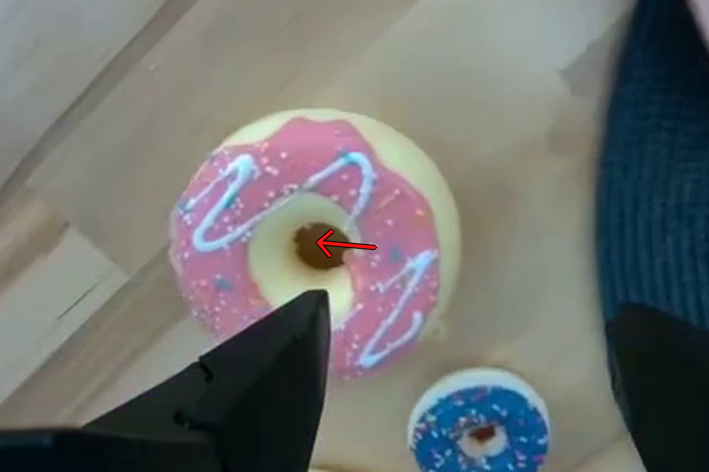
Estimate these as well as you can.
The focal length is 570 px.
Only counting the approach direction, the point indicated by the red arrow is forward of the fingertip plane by 6.8 cm.
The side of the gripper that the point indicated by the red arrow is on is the left.
